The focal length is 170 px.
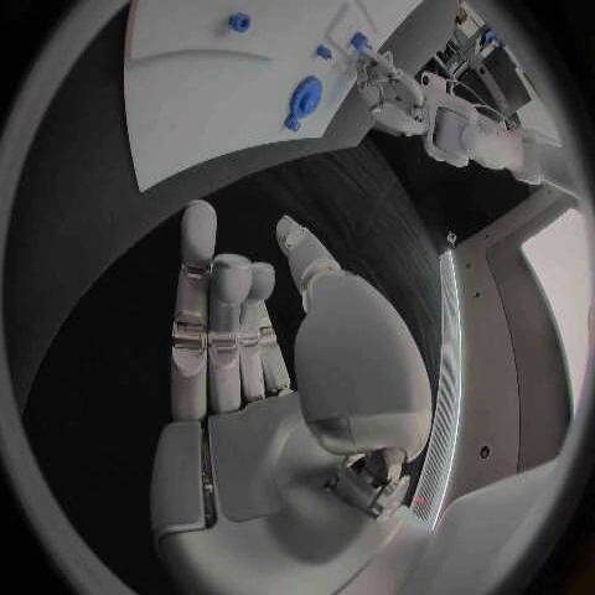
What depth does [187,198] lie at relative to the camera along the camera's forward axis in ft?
0.681

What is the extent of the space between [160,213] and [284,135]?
233mm

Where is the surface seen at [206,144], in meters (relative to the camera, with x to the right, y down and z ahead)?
(-0.105, -0.148, 0.155)

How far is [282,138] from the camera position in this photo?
0.828 feet

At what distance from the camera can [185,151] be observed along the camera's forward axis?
13.9 cm

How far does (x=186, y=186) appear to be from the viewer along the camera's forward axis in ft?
0.629

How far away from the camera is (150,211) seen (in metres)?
0.163

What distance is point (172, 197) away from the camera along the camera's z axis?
0.183 m

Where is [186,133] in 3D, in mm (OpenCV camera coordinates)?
(-112, -138, 122)

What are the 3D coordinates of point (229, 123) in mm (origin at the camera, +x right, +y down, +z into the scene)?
(-77, -171, 155)

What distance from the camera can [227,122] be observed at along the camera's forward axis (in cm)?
15.0

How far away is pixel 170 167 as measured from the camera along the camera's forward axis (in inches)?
5.42

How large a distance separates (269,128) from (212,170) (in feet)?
0.341

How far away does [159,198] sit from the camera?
0.164 m
